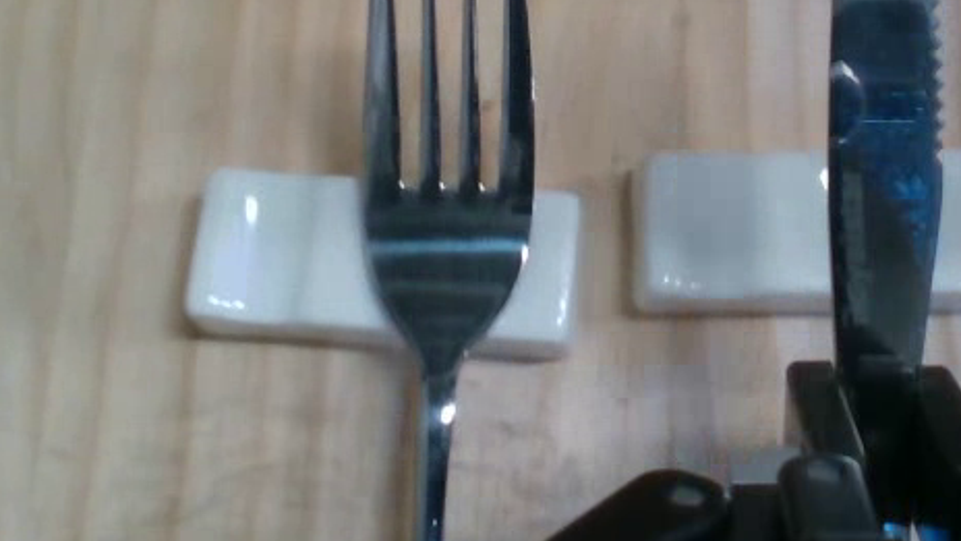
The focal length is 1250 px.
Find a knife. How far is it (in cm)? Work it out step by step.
Position in the image: (885, 181)
Endpoints: (831, 57), (937, 57)
Size in pixels = 937 - 831 = 106 px
True size ≈ 1.4 cm
Distance = focal length * true size / size in pixels = 1250 * 1.4 / 106 = 16.5 cm
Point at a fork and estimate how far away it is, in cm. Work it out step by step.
Position in the image: (448, 247)
Endpoints: (372, 272), (517, 278)
Size in pixels = sqrt((517 - 372)^2 + (278 - 272)^2) = 145 px
True size ≈ 2.7 cm
Distance = focal length * true size / size in pixels = 1250 * 2.7 / 145 = 23.3 cm
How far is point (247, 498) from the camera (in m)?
0.24
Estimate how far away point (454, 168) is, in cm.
24.5
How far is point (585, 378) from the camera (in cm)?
24.9
